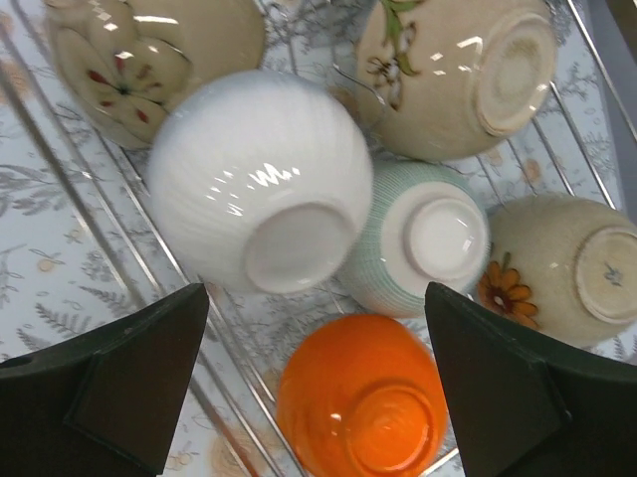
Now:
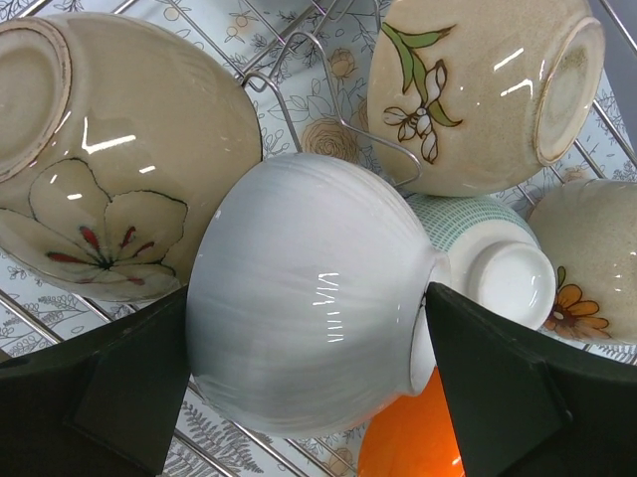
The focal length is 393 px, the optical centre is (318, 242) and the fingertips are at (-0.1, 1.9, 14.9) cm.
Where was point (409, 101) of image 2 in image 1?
[385, 52]
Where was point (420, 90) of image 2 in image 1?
[394, 44]
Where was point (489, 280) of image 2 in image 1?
[424, 221]
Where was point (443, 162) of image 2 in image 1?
[404, 109]
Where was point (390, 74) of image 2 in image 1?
[377, 31]
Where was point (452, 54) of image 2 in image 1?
[421, 18]
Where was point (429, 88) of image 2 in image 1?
[400, 43]
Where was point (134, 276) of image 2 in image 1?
[142, 111]
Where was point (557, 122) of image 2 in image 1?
[507, 101]
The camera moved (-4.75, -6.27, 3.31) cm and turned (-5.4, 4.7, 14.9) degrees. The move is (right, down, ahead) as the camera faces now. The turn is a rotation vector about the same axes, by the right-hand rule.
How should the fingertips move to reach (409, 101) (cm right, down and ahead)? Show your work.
Same point in image 1: (385, 52)
Lens distortion: small
Without the rotation = (385, 52) rotated by (5.4, -4.7, -14.9) degrees = (297, -2)
Disparity in x = 297 - 409 = -112 px
Pixels from centre = 297 - 318 = -21 px
Depth = (focal length * move right - pixels from centre * move ahead) / disparity = (393 * (-4.75) - (-21) * 3.31) / (-112) = (-1866.75 - (-69.51)) / (-112) = -1797.24 / (-112) = 16.0 cm
Right of the camera = (x - centre x) * depth / focal length = (409 - 318) * 16.0 / 393 = 3.7 cm
Down from the camera = (y - centre y) * depth / focal length = (101 - 242) * 16.0 / 393 = -5.7 cm
Offset = (right, down, depth) - fingertips = (3.7, -5.7, 16.0) - (-0.1, 1.9, 14.9) = (3.8, -7.6, 1.1) cm
Between the fingers? no
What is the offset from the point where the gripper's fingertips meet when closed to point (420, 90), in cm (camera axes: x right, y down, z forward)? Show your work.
Same point in image 1: (394, 44)
Lens distortion: small
Without the rotation = (394, 44) rotated by (5.4, -4.7, -14.9) degrees = (304, -12)
Disparity in x = 304 - 420 = -116 px
Pixels from centre = 304 - 318 = -14 px
Depth = (focal length * move right - pixels from centre * move ahead) / disparity = (393 * (-4.75) - (-14) * 3.31) / (-116) = (-1866.75 - (-46.34)) / (-116) = -1820.41 / (-116) = 15.7 cm
Right of the camera = (x - centre x) * depth / focal length = (420 - 318) * 15.7 / 393 = 4.1 cm
Down from the camera = (y - centre y) * depth / focal length = (90 - 242) * 15.7 / 393 = -6.1 cm
Offset = (right, down, depth) - fingertips = (4.1, -6.1, 15.7) - (-0.1, 1.9, 14.9) = (4.2, -8.0, 0.8) cm
Between the fingers? no
